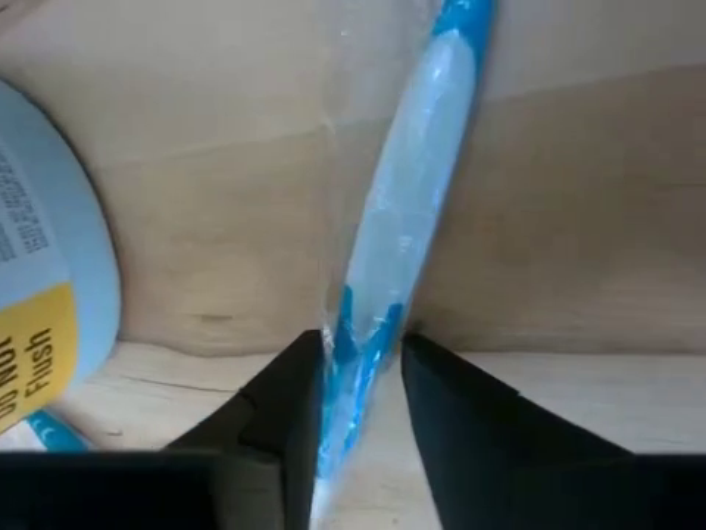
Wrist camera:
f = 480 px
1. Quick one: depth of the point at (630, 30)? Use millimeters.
70 mm
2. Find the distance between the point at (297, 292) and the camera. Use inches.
4.2 in
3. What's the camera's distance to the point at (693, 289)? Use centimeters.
7.9 cm
